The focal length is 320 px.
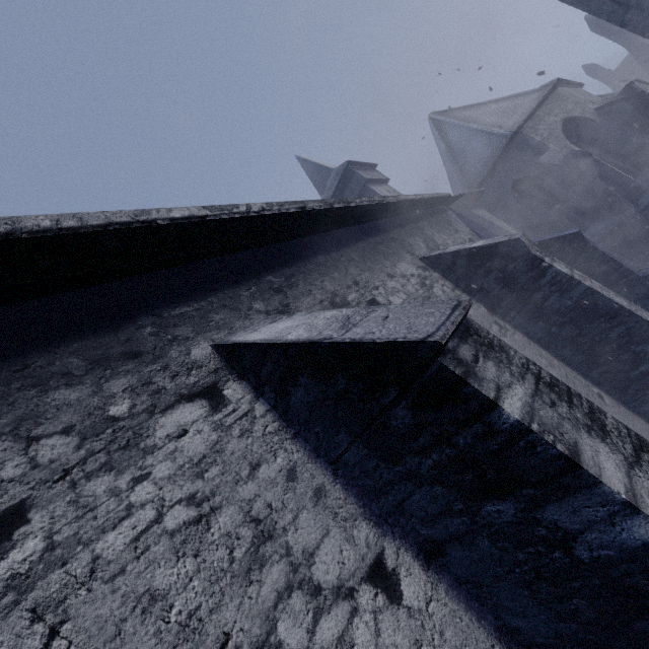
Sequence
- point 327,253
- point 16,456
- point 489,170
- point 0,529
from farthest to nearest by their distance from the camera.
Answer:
point 489,170 → point 327,253 → point 16,456 → point 0,529

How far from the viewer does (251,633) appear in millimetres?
1473

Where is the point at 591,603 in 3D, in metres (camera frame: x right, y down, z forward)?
(1.28, 1.34, 1.55)

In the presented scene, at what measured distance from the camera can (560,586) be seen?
161 centimetres

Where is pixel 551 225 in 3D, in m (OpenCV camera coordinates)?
(9.31, -4.06, 13.34)

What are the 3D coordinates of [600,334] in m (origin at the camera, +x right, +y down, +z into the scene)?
(4.00, 0.14, 4.70)

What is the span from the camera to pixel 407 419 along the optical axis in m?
1.75

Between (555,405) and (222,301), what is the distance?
99.7 inches

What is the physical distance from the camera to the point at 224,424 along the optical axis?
83.5 inches

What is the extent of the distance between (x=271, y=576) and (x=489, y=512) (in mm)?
1167

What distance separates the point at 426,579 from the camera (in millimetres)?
1943

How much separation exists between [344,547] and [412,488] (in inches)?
20.5

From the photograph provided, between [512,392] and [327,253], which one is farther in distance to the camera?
[327,253]

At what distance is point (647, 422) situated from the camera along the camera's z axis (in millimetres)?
4750

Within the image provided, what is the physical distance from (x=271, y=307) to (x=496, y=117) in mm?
16548

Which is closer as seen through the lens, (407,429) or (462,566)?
(407,429)

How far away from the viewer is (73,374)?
196cm

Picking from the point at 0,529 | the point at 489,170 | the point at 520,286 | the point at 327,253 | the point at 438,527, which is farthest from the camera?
the point at 489,170

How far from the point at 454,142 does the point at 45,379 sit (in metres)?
18.6

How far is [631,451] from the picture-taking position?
158 cm

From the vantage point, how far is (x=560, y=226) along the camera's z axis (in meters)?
13.2

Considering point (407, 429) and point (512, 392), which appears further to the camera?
point (407, 429)

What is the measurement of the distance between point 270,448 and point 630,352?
5.30m
